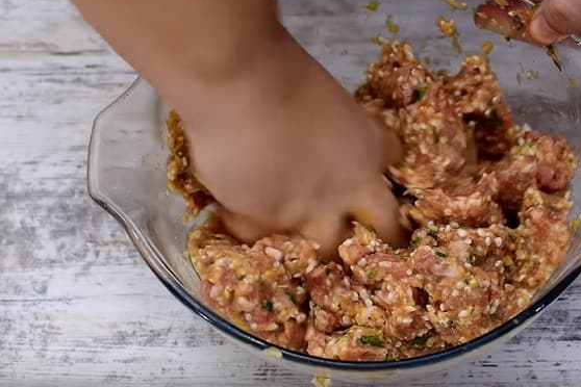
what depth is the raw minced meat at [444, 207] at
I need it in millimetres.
around 606 millimetres

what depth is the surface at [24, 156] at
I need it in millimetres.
around 709 millimetres

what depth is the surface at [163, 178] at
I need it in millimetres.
around 619 millimetres

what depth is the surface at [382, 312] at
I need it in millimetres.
around 582 millimetres

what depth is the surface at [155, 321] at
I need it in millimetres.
around 655 millimetres

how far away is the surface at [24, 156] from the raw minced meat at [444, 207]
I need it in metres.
around 0.244 metres

